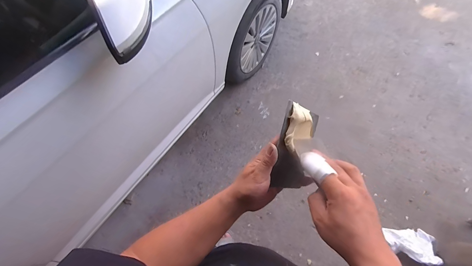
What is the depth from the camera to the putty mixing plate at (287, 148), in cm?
35.9
